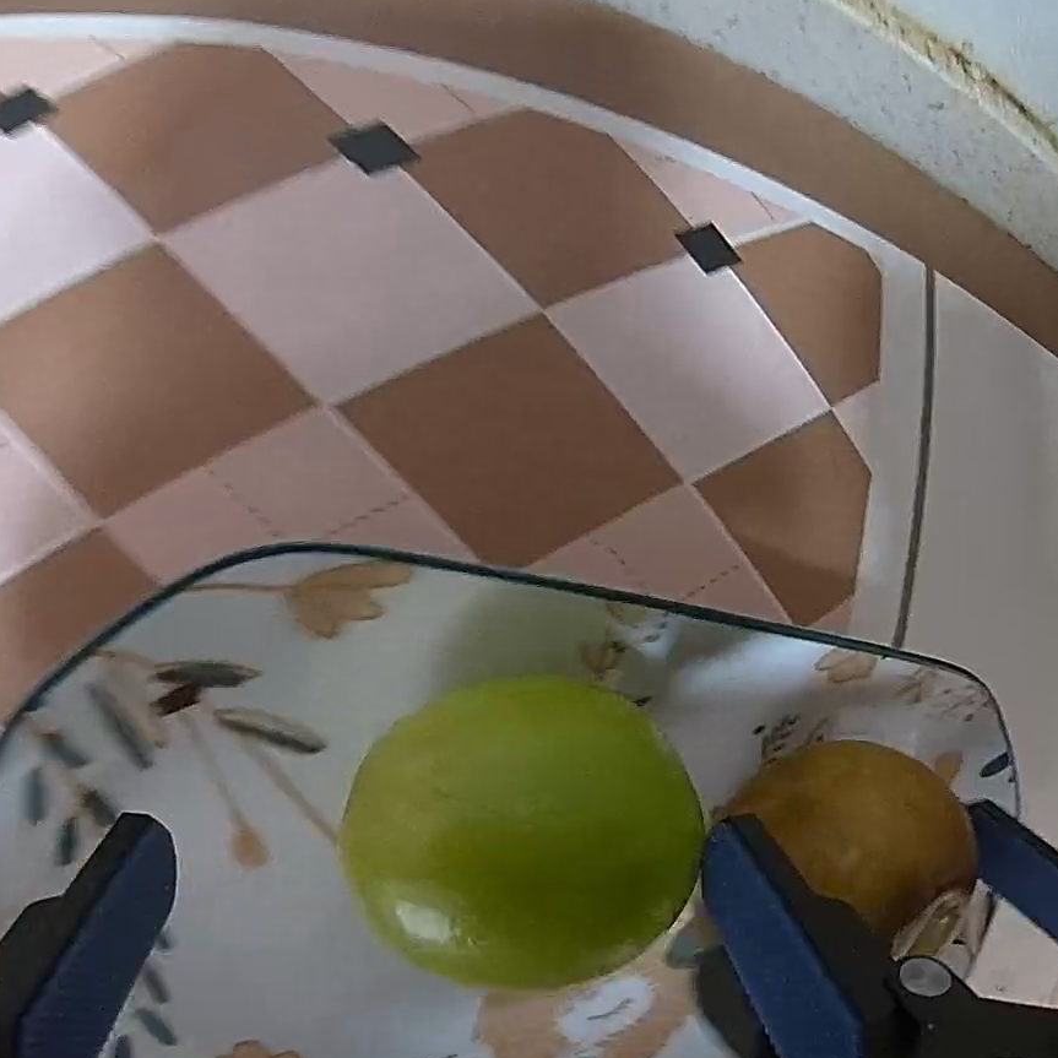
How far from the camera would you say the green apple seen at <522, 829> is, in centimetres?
11.4 centimetres.
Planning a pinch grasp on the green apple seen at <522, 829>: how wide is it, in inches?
2.4 inches.
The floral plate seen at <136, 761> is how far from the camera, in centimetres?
13.3 centimetres.
